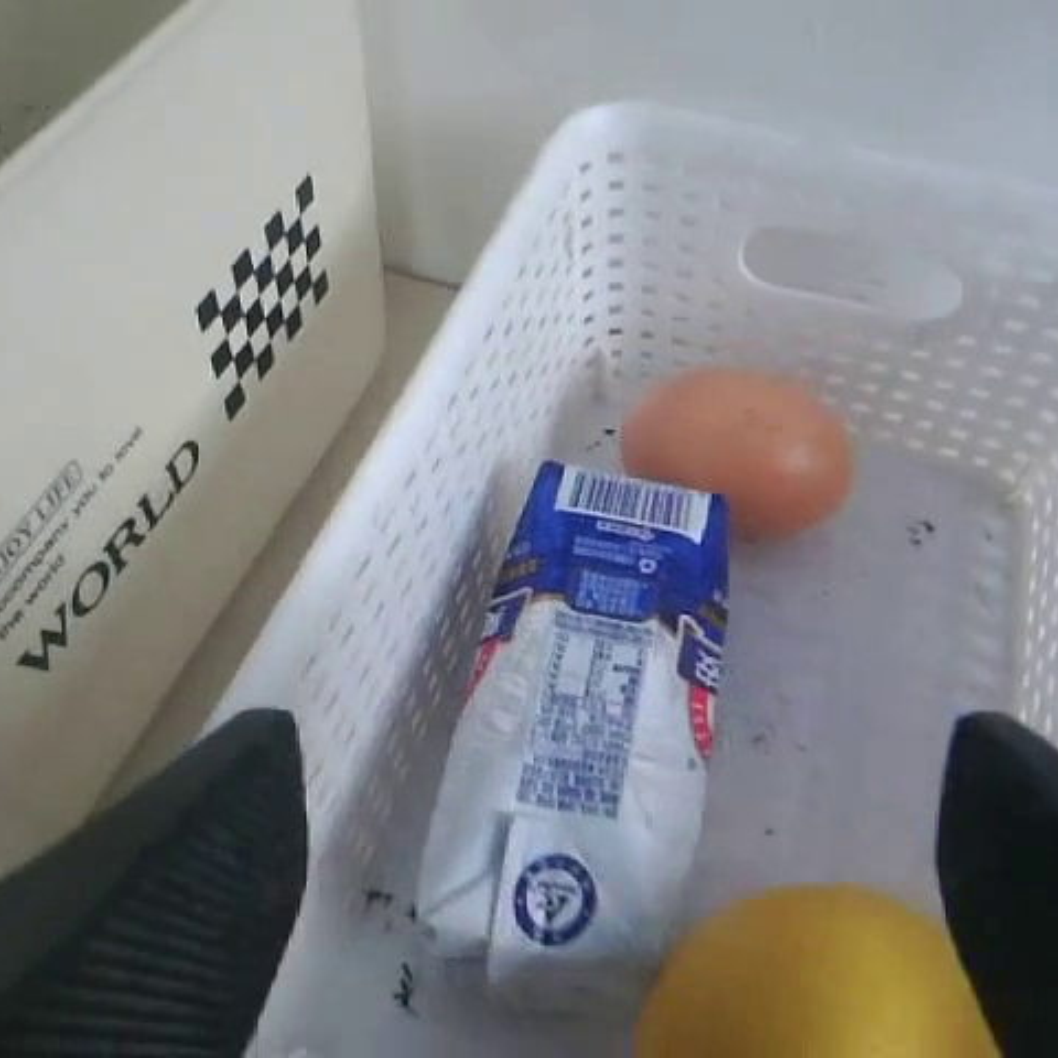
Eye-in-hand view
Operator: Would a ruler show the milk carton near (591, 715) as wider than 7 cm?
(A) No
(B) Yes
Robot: (A) No
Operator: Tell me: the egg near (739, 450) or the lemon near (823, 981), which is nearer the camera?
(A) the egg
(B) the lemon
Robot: (B) the lemon
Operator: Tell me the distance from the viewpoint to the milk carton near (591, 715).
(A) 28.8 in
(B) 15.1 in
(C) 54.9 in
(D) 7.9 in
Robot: (D) 7.9 in
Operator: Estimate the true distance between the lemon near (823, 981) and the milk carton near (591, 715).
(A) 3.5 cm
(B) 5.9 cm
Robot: (B) 5.9 cm
